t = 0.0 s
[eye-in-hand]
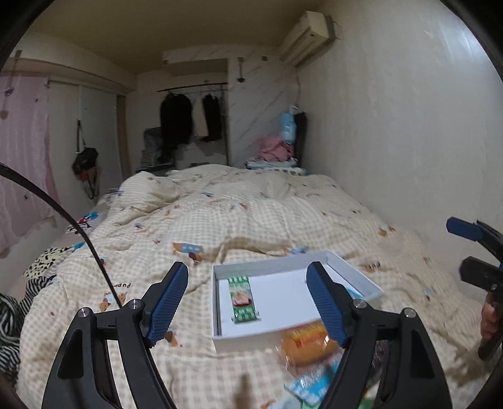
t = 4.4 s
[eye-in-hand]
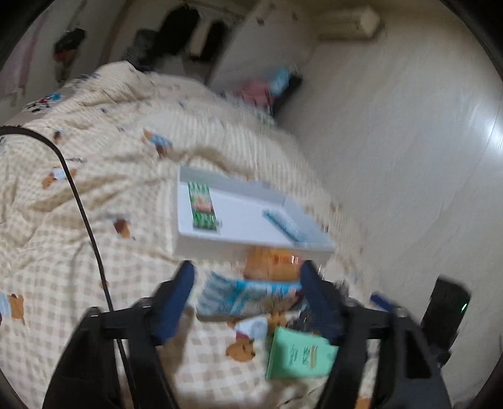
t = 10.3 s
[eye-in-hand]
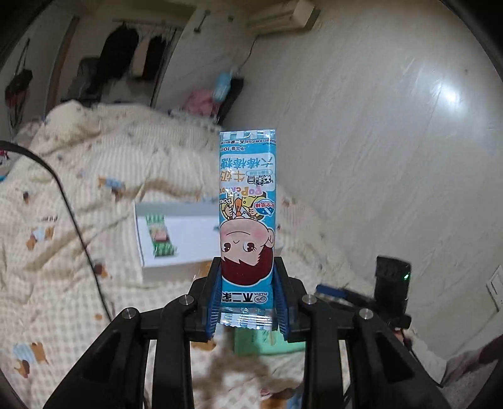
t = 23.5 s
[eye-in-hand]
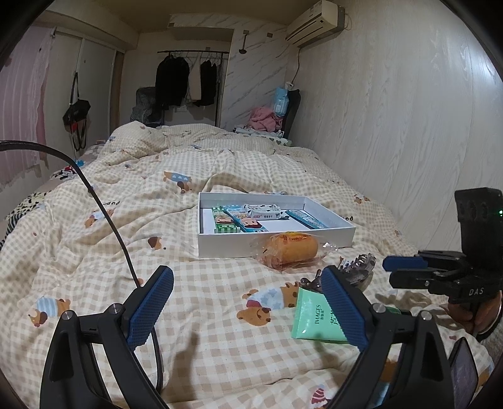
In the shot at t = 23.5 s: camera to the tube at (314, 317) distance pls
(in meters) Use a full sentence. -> The distance from the camera to the tube at (314, 317) comes out to 0.15 m.
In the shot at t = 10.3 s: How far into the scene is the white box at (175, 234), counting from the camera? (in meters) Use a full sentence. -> Relative to the camera, the white box at (175, 234) sits at a depth of 0.37 m.
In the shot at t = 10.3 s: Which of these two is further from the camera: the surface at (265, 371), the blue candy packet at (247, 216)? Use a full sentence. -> Measured from the camera, the farther of the surface at (265, 371) and the blue candy packet at (247, 216) is the surface at (265, 371).
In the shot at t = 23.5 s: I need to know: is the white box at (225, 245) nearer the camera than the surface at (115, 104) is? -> Yes
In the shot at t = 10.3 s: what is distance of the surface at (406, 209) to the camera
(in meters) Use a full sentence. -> In camera coordinates, the surface at (406, 209) has a depth of 0.52 m.
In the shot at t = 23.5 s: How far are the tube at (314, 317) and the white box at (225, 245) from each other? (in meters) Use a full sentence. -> The distance of the tube at (314, 317) from the white box at (225, 245) is about 0.15 m.
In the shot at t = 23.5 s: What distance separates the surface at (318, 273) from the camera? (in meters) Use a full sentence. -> The surface at (318, 273) is at a depth of 0.20 m.
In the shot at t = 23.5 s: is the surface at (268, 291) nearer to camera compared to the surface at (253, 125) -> Yes
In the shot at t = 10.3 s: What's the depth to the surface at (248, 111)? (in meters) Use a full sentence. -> The surface at (248, 111) lies at roughly 1.39 m from the camera.
